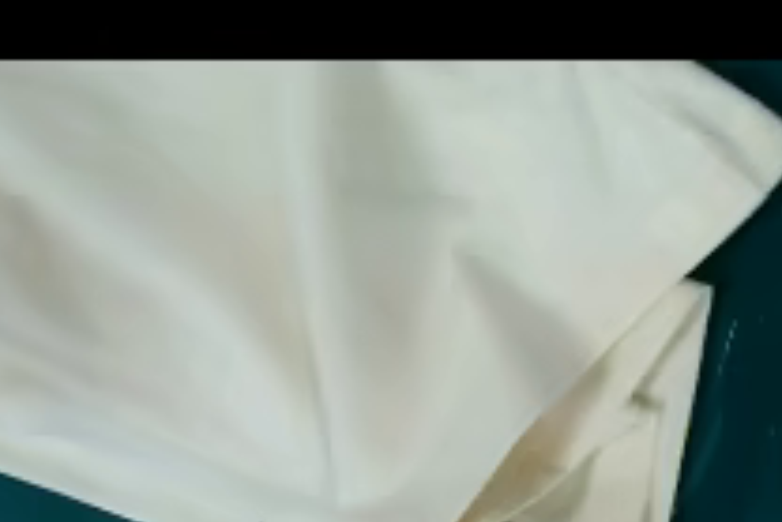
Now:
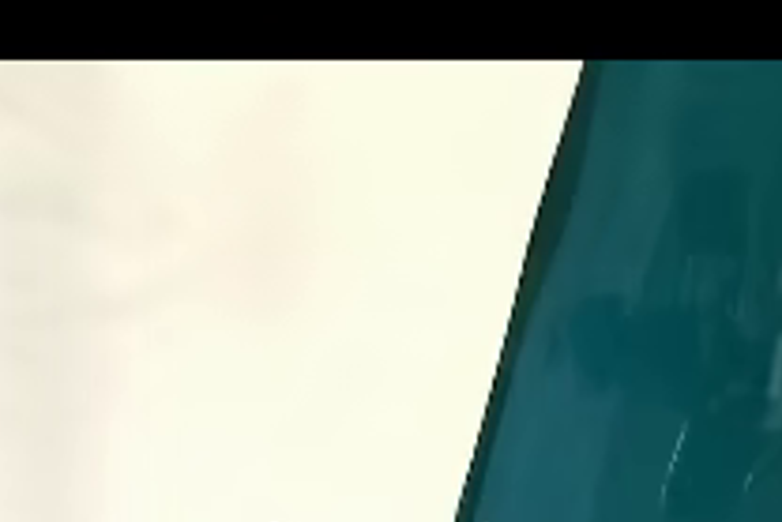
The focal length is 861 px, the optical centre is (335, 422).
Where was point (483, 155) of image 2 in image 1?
out of view
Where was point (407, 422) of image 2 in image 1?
out of view
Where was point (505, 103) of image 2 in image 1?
out of view
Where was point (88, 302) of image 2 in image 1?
out of view
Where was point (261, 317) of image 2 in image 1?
out of view
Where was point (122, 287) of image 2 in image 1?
out of view
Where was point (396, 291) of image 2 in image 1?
out of view
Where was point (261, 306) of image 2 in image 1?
out of view
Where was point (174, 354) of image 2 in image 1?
out of view
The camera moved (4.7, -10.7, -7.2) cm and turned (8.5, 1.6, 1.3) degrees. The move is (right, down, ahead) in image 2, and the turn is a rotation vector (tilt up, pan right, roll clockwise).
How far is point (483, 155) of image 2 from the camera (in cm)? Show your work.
Same point in image 1: out of view, so can't triangulate
Estimated depth ≈ 29.8 cm
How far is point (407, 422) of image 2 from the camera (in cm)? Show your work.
Same point in image 1: out of view, so can't triangulate
Estimated depth ≈ 33.0 cm
